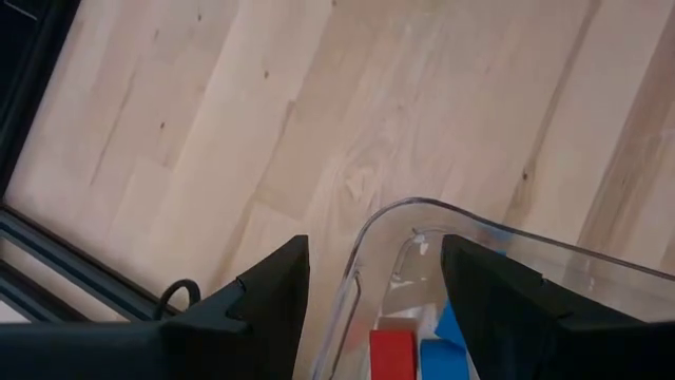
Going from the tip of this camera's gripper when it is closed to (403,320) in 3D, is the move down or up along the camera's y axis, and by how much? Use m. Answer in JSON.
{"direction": "down", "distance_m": 0.074}

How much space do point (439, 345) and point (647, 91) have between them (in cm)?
22.0

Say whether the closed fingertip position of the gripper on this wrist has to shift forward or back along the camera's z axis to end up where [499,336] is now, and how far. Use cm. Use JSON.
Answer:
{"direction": "back", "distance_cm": 3.6}

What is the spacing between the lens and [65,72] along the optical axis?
1.214 feet

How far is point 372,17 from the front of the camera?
0.284 m

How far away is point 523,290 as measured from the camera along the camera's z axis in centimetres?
6.7

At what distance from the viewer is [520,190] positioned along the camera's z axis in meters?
0.241

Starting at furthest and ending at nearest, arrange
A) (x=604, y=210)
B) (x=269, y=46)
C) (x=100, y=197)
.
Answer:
(x=100, y=197), (x=269, y=46), (x=604, y=210)

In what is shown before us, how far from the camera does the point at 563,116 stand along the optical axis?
0.238 meters

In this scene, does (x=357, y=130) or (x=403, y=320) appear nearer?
(x=403, y=320)

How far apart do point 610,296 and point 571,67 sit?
158 mm

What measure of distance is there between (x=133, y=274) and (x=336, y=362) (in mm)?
208

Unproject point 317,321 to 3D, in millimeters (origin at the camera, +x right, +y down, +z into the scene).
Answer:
(-18, 101, 270)

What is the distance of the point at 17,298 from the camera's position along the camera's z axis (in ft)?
1.084

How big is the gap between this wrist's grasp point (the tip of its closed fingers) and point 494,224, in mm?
167

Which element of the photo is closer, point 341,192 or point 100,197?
point 341,192

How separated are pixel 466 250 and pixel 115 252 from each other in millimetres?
349

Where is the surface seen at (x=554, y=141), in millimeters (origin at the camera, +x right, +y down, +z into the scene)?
(150, -37, 238)

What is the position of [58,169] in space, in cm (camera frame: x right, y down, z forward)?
(-29.9, -2.6, 35.9)

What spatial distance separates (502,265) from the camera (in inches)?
3.17

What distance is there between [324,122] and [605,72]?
205 millimetres

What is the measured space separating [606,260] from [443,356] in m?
0.125

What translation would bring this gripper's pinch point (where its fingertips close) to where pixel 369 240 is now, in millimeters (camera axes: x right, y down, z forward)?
(13, 17, 156)

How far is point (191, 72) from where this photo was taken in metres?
0.326

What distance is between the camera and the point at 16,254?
1.180ft

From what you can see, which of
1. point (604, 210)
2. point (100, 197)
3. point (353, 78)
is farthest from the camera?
point (100, 197)

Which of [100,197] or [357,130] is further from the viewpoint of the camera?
[100,197]
